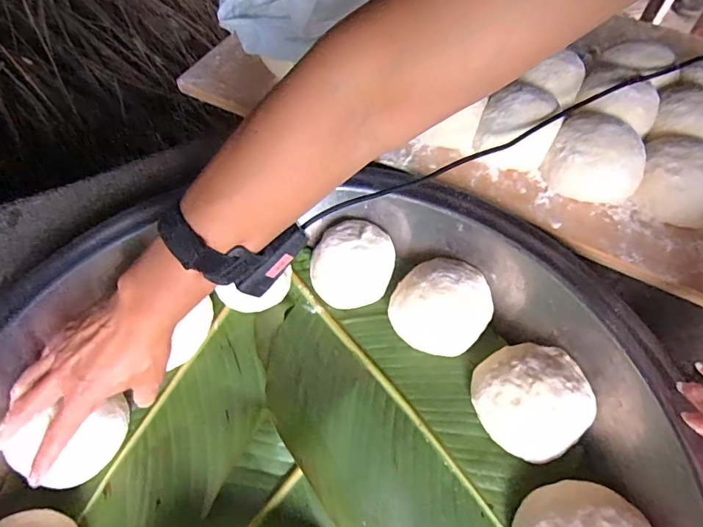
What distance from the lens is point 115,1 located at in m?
1.02

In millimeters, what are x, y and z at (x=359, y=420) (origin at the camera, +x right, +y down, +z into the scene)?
(7, 139, 396)

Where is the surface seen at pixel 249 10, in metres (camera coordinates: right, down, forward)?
(-0.114, -0.283, 0.500)

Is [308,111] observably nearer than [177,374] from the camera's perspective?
Yes

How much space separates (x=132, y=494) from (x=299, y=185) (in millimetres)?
308

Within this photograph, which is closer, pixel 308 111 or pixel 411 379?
pixel 308 111

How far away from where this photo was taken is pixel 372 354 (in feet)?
1.46

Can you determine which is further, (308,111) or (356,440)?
(356,440)

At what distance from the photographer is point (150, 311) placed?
1.040ft

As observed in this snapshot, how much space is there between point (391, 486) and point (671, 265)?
0.32 meters

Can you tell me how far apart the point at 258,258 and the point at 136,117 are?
0.92 metres

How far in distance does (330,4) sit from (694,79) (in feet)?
1.29

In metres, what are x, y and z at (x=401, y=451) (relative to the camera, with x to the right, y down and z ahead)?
(0.044, 0.163, 0.390)

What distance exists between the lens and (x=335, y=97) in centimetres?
24.0

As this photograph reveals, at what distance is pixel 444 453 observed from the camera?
393 mm

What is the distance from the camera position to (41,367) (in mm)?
364

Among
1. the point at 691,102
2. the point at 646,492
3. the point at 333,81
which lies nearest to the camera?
the point at 333,81

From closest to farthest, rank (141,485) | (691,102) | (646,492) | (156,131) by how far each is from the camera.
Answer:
(646,492)
(141,485)
(691,102)
(156,131)

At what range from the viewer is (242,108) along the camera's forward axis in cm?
54.3

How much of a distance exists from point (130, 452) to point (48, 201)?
28.7cm

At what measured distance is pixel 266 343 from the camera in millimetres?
467

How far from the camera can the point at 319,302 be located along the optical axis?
1.556 feet

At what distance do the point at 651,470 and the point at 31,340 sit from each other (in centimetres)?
53.4
